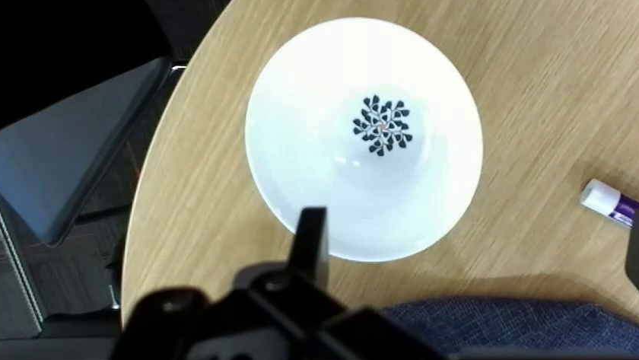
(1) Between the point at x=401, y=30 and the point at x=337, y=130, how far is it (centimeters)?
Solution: about 10.0 cm
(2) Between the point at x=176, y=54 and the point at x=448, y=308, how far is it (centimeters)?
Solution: about 105.3 cm
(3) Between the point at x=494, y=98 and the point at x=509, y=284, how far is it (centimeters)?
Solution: about 13.4 cm
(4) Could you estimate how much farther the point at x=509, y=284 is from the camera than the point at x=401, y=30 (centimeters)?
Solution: about 8.6 cm
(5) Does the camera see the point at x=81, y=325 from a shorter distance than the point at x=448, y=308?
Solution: no
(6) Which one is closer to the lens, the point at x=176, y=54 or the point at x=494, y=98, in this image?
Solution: the point at x=494, y=98
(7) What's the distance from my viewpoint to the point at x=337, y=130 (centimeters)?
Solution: about 38.5 cm
